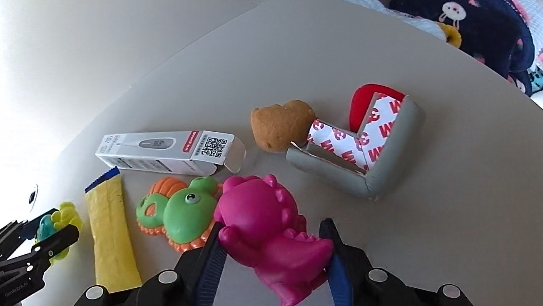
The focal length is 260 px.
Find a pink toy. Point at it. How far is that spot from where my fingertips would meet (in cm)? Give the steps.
Where the fingertips would meet: at (275, 234), depth ≈ 12.9 cm
Pink toy: at (263, 234), depth ≈ 10.4 cm
Ahead = object depth - fingertip depth = 10.4 - 12.9 = -2.5 cm
Right of the fingertips ≈ -0.5 cm
Down from the fingertips ≈ -0.7 cm
Straight-line distance = sqrt(ahead^2 + right^2 + down^2) = sqrt((-2.5)^2 + (-0.5)^2 + (-0.7)^2) = 2.6 cm
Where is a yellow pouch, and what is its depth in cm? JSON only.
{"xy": [117, 274], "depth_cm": 14.7}
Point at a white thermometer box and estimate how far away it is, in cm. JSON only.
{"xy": [193, 151], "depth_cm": 17.3}
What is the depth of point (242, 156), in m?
0.184
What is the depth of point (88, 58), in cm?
26.8
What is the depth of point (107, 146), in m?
0.220
